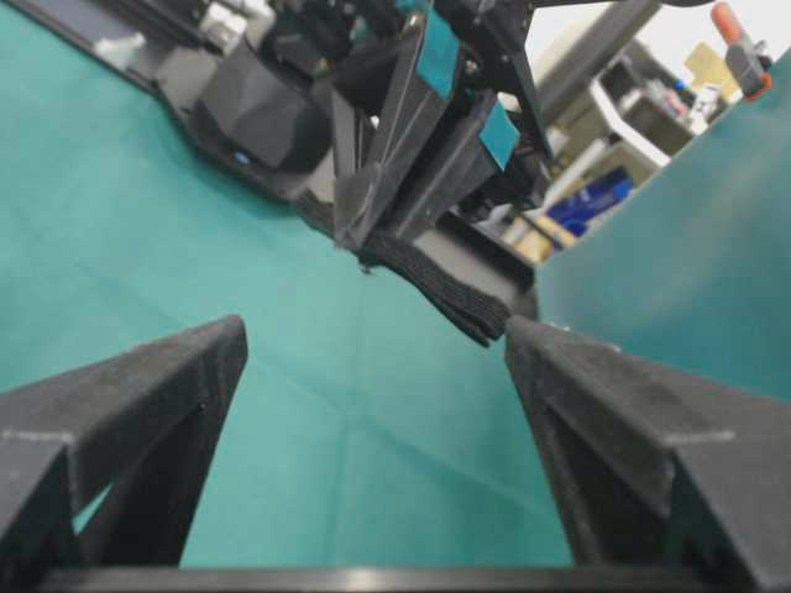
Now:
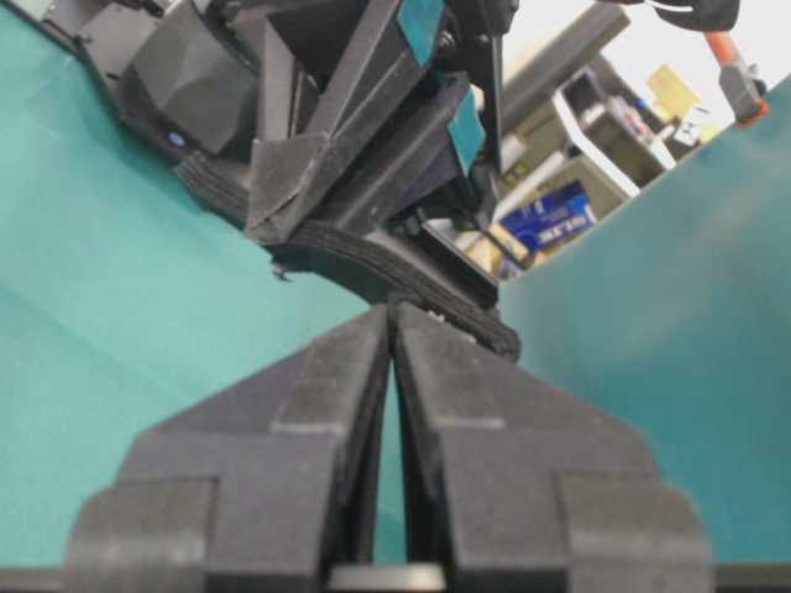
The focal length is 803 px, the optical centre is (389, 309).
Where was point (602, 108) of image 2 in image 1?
[639, 92]
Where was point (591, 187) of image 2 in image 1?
[634, 171]
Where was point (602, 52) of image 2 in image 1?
[637, 37]
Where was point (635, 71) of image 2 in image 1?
[672, 52]
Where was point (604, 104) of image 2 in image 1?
[642, 89]
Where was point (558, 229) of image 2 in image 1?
[605, 215]
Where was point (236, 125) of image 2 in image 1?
[291, 143]
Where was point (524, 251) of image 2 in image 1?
[572, 239]
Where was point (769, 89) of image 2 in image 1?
[774, 63]
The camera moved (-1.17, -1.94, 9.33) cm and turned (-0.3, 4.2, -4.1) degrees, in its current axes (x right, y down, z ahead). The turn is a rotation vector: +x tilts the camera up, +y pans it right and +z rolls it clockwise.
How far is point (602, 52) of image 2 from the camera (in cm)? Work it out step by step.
In image 1: (637, 37)
Lens distortion: small
With the camera's turn undone = (637, 37) rotated by (0.3, -4.2, 4.1) degrees = (593, 54)
Shift in x = 593 - 602 = -9 px, too small to triangulate
Estimated depth ~ 275.5 cm
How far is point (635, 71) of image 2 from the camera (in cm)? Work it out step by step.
In image 1: (672, 52)
Lens distortion: small
With the camera's turn undone = (672, 52) rotated by (0.3, -4.2, 4.1) degrees = (625, 72)
Shift in x = 625 - 635 = -10 px
Pixels from centre = 625 - 389 = 236 px
Depth = (focal length * move right - pixels from centre * move ahead) / shift = (803 * (-1.17) - 236 * 9.33) / (-10) = (-939.51 - 2201.88) / (-10) = -3141.39 / (-10) = 314.1 cm
